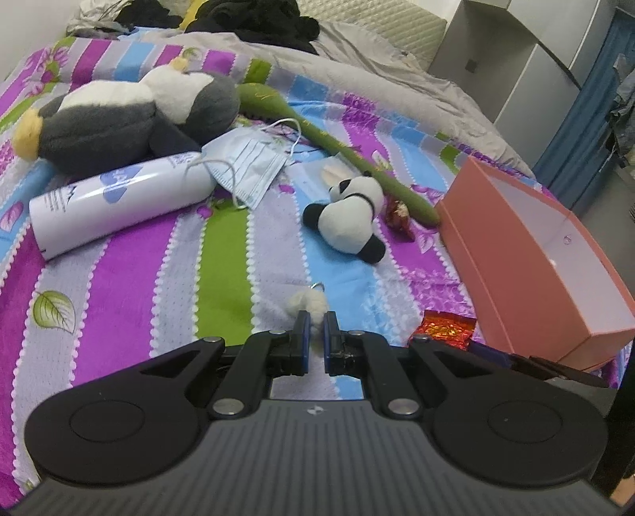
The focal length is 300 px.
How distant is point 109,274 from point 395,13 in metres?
2.037

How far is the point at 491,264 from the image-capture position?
0.307 m

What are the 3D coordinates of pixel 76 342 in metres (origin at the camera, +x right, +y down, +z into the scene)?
(-0.176, 0.069, 0.157)

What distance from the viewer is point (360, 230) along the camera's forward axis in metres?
0.298

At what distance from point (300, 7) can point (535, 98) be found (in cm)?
169.4

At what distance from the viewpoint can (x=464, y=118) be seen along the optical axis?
82.1 centimetres

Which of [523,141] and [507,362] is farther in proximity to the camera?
[523,141]

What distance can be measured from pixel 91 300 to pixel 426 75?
128.8 cm

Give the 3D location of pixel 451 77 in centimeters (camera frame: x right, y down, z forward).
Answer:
(100.6, -127.2, 177.8)

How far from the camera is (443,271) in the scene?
355mm

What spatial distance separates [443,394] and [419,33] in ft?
7.039

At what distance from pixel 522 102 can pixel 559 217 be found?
1685 millimetres

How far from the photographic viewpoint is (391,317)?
10.74 inches

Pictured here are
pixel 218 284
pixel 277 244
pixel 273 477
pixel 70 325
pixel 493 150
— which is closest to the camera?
pixel 273 477

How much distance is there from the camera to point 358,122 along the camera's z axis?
58.2 centimetres

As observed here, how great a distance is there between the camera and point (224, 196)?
332 millimetres

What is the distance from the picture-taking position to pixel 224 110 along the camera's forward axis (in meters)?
0.346

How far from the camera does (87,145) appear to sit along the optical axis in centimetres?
21.7

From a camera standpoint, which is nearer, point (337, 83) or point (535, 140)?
point (337, 83)

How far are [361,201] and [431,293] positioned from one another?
13.0cm

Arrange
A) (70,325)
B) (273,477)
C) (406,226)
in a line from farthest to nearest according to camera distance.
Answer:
(406,226), (70,325), (273,477)

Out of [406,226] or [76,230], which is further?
[406,226]

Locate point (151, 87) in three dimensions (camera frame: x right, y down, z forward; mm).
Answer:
(-207, -202, 290)
